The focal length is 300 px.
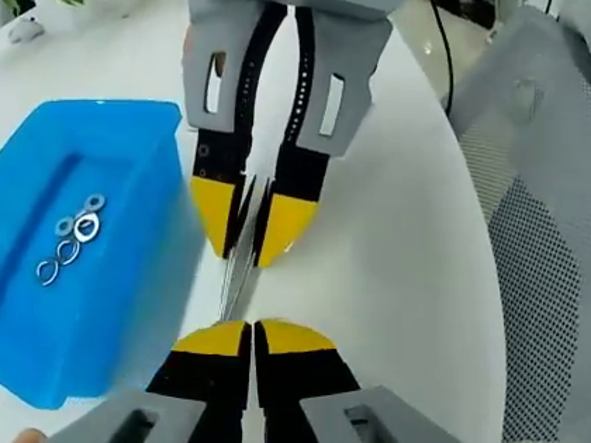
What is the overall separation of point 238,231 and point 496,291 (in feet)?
0.58

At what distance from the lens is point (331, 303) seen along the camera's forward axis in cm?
15.6

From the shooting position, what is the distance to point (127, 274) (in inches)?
5.00

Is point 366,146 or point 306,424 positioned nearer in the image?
point 306,424

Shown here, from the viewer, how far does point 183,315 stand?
14.1 cm

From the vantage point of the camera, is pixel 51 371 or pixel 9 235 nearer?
pixel 51 371

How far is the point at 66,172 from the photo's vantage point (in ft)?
0.58

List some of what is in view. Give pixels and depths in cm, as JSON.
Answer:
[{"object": "tweezers", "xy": [238, 277], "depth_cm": 15.7}]

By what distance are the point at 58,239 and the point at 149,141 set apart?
91mm

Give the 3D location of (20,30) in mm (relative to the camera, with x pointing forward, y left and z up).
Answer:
(325, 580, 402)

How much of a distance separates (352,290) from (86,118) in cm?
20.3

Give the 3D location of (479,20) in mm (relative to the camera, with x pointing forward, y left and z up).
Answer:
(3385, -3235, 3112)

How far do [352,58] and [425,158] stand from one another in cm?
15.1

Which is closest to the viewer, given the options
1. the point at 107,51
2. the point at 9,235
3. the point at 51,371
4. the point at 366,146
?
the point at 51,371

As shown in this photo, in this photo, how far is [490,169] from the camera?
249mm

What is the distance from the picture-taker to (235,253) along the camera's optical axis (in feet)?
0.54

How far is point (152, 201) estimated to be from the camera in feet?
0.48

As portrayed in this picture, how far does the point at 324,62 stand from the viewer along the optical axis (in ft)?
0.35
